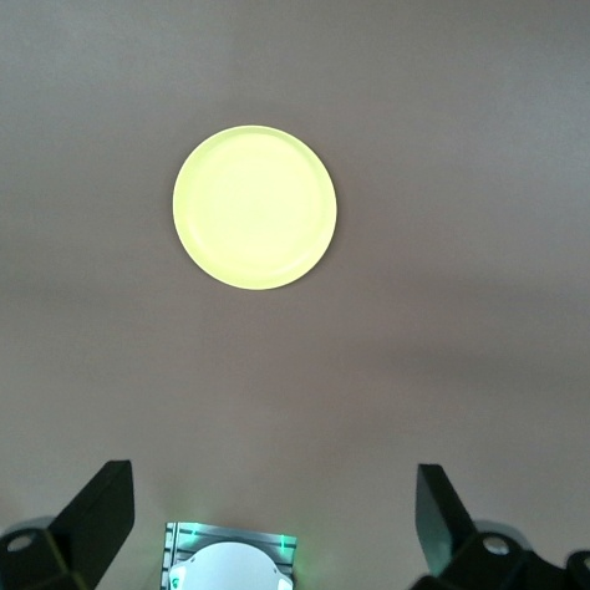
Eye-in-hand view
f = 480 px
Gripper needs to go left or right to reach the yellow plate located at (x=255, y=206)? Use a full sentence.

The side of the gripper that the yellow plate located at (x=255, y=206) is on is the left.

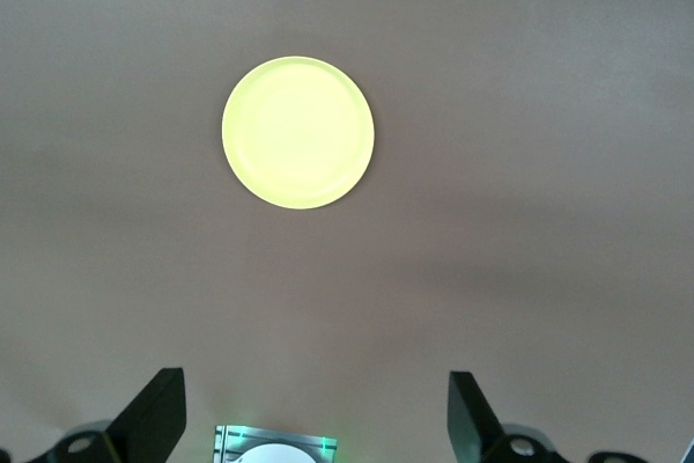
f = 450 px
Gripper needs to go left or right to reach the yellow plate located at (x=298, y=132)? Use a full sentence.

The side of the gripper that the yellow plate located at (x=298, y=132) is on is the left.

